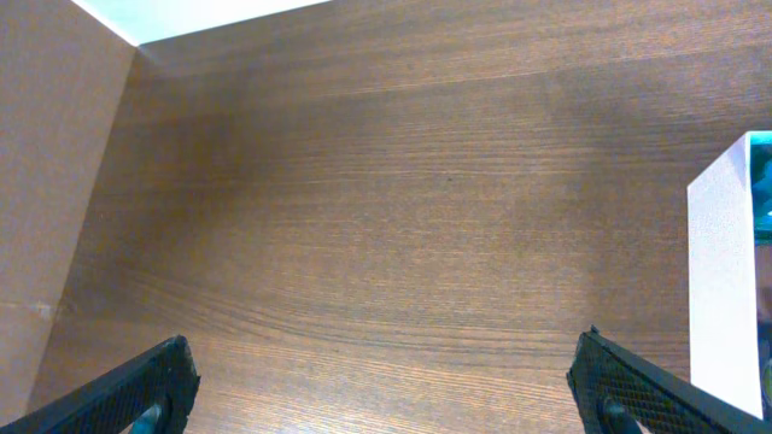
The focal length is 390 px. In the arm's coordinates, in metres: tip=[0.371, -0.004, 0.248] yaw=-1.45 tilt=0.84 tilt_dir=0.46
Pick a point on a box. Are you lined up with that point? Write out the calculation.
Box: at (730, 191)
Spot straight below the gripper: (493, 352)
Error right in the picture ≈ 0.154 m
Error up in the picture ≈ 0.092 m
Picture right, in the arm's axes = (cos(yaw), sin(yaw)) = (cos(-1.45), sin(-1.45)) = (0.121, -0.993)
Picture up, in the arm's axes = (-sin(yaw), cos(yaw)) = (0.993, 0.121)
Move = error right × picture right + error up × picture up = 0.154 × (0.121, -0.993) + 0.092 × (0.993, 0.121) = (0.110, -0.142) m
New position = tip + move = (0.371, -0.004) + (0.110, -0.142) = (0.481, -0.146) m
Distance to move = √(0.110² + (-0.142)²) = 0.180 m
Lined up (within 0.02 m)? 0.180 ≥ 0.02, so no
